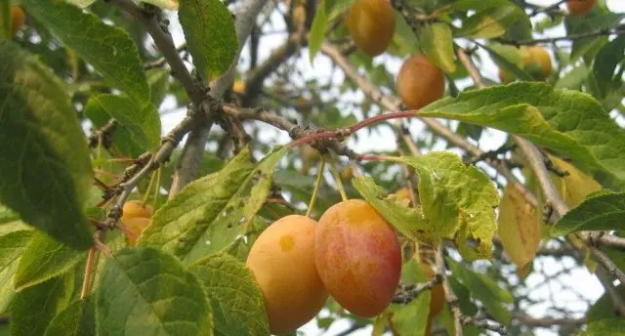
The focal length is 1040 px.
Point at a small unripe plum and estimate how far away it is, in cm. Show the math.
Position in the image: (357, 257)
Endpoints: (344, 201), (372, 316)
Apparent span = √((372 - 344)² + (316 - 201)²) = 118 px
Real span ≈ 3.9 cm
Depth = focal length × real span / apparent span = 1040 × 3.9 / 118 = 34.4 cm
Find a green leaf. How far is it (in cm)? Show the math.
Position in the image: (212, 208)
Endpoints: (147, 245), (284, 153)
Apparent span = √((284 - 147)² + (245 - 153)²) = 165 px
Real span ≈ 5.5 cm
Depth = focal length × real span / apparent span = 1040 × 5.5 / 165 = 34.7 cm
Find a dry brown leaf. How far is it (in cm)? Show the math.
Position in the image: (519, 227)
Endpoints: (510, 186), (524, 265)
Apparent span = √((524 - 510)² + (265 - 186)²) = 80 px
Real span ≈ 4.3 cm
Depth = focal length × real span / apparent span = 1040 × 4.3 / 80 = 55.9 cm
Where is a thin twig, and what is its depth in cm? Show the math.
Position in the image: (88, 273)
Endpoints: (83, 299), (93, 246)
Apparent span = √((93 - 83)² + (299 - 246)²) = 54 px
Real span ≈ 1.8 cm
Depth = focal length × real span / apparent span = 1040 × 1.8 / 54 = 34.7 cm
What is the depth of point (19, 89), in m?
0.273
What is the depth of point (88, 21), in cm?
31.3
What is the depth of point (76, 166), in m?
0.277
